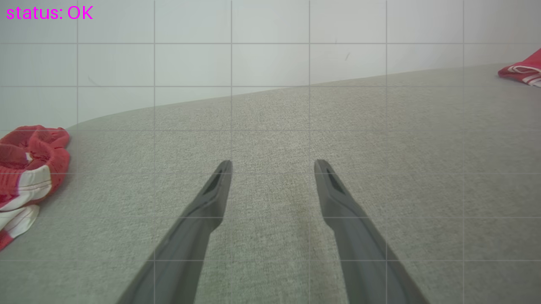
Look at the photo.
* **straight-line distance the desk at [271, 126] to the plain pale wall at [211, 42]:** 310 millimetres.
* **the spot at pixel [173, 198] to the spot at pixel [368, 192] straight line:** 155 millimetres.
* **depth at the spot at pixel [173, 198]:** 168 millimetres.
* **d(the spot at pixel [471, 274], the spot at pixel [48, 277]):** 268 millimetres.
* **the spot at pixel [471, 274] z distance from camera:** 110 millimetres.
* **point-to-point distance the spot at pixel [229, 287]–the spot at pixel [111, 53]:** 512 millimetres.
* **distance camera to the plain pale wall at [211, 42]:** 426 millimetres.
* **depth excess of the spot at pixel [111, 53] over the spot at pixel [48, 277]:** 279 millimetres.
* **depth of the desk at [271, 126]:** 235 millimetres.
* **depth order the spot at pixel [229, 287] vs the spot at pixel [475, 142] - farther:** The spot at pixel [475, 142].
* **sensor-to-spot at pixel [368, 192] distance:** 154 millimetres.
